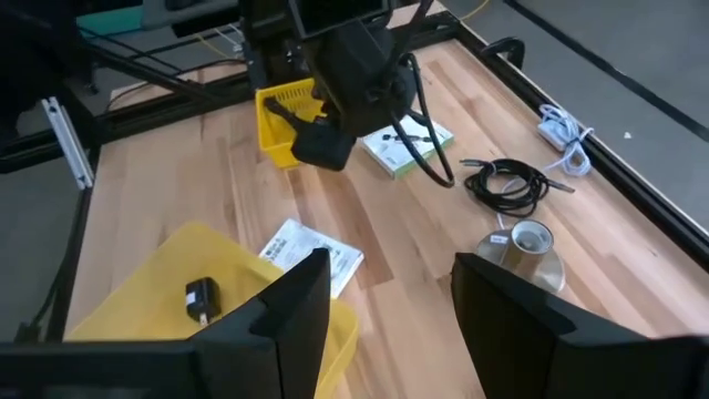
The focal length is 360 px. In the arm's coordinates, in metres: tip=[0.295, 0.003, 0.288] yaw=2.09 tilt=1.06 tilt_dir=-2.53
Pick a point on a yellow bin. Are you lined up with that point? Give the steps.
Yellow bin: pixel (141, 315)
Spot straight below the gripper: below the image
Offset right in the image ≈ -0.323 m
Offset up in the image ≈ 0.111 m
Image right, in the arm's axes = (cos(yaw), sin(yaw)) = (cos(2.09), sin(2.09)) = (-0.496, 0.868)
Image up, in the arm's axes = (-sin(yaw), cos(yaw)) = (-0.868, -0.496)
Move = offset right × image right + offset up × image up = -0.323 × (-0.496, 0.868) + 0.111 × (-0.868, -0.496) = (0.064, -0.335) m
Goal = tip + move = (0.295, 0.003) + (0.064, -0.335) = (0.359, -0.332) m
Length of the move = √(0.064² + (-0.335)²) = 0.341 m
Lined up (within 0.02 m)? 0.341 ≥ 0.02, so no
